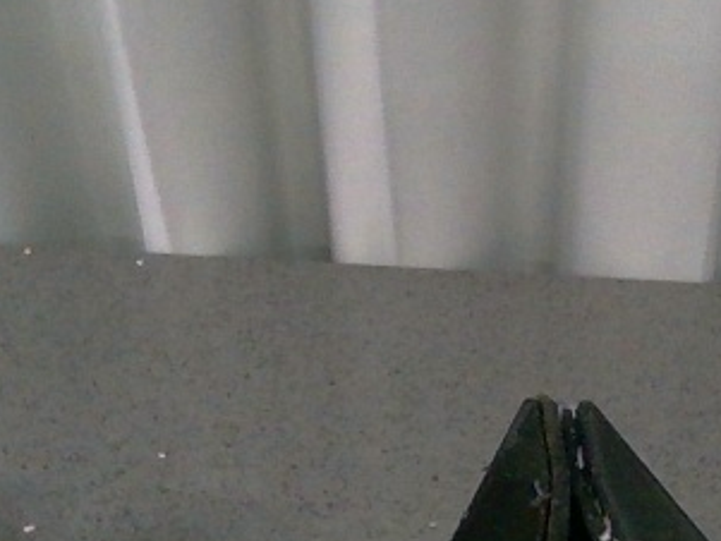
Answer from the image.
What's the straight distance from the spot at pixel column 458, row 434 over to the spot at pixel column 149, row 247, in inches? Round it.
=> 11 inches
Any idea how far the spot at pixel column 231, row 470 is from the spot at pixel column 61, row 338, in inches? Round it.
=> 6 inches
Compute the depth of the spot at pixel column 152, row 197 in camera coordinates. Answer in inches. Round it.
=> 25 inches
